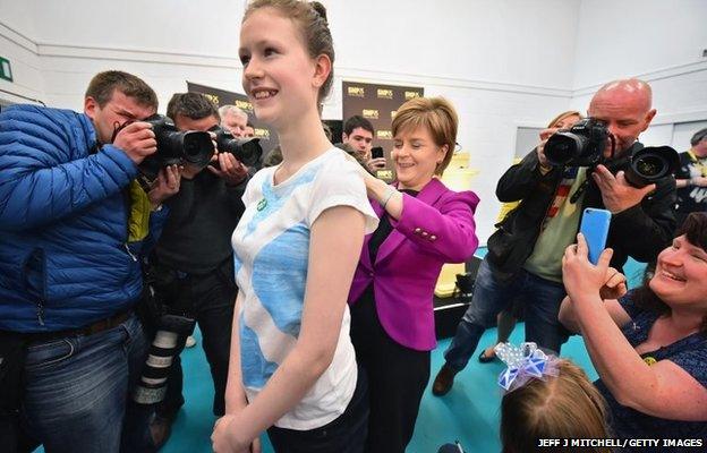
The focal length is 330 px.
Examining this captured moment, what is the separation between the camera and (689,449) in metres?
0.87

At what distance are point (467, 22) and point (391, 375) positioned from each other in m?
5.71

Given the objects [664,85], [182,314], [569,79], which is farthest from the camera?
[569,79]

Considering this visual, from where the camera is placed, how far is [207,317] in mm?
1605

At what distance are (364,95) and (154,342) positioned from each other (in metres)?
4.16

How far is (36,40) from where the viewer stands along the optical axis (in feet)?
11.3

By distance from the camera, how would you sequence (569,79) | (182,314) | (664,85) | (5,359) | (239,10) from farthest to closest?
1. (569,79)
2. (664,85)
3. (239,10)
4. (182,314)
5. (5,359)

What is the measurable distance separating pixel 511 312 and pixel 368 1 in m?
4.51

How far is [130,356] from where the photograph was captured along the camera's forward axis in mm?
1192

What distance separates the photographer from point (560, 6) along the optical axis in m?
5.55

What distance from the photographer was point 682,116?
15.3 ft

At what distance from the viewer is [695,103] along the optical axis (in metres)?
4.55

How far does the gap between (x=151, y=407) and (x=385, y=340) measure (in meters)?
1.03

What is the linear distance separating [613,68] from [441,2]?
10.0 ft

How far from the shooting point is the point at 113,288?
3.43 feet

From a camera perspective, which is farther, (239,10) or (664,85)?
(664,85)

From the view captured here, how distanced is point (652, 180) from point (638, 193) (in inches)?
4.4

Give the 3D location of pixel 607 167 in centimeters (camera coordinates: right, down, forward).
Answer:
(108, -25, 140)

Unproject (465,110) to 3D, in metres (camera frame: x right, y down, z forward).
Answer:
(1.82, -1.90, 5.39)

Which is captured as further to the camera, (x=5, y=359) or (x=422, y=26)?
(x=422, y=26)

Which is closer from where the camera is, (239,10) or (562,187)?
(562,187)

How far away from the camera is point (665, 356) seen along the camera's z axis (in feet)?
3.17

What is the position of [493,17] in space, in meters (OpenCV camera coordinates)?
(2.21, -3.31, 5.22)
